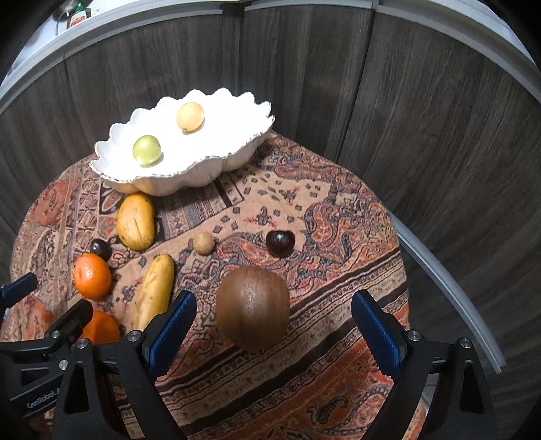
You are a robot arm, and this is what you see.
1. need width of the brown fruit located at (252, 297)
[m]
approximately 0.052 m
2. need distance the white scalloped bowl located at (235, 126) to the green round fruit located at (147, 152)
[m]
approximately 0.155 m
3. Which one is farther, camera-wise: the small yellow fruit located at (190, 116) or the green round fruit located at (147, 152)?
the small yellow fruit
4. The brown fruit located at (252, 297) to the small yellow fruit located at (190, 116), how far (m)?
approximately 0.330 m
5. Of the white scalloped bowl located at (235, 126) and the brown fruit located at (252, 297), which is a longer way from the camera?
the white scalloped bowl
